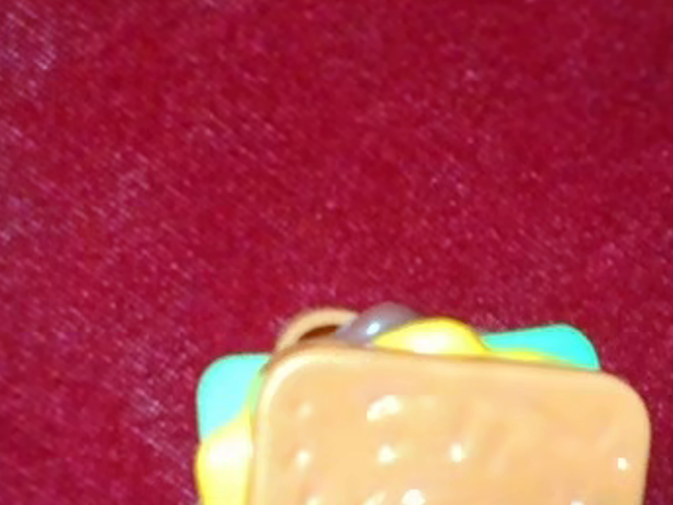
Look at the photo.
Please estimate how far the point at (552, 140) lies from the point at (310, 315). In mm, please.
Answer:
41
What's the distance from my viewpoint to the point at (316, 40) (mm)?
Answer:
157
Depth reading at the point at (0, 411) (mm)?
Answer:
154
From this vantage point, how far off is the point at (163, 238) (mm)?
Answer:
156
How far is the point at (471, 10) from where the picture was taken (mm)?
Answer:
160
What's the range from the camera to the point at (310, 315) (mm)?
Answer:
157
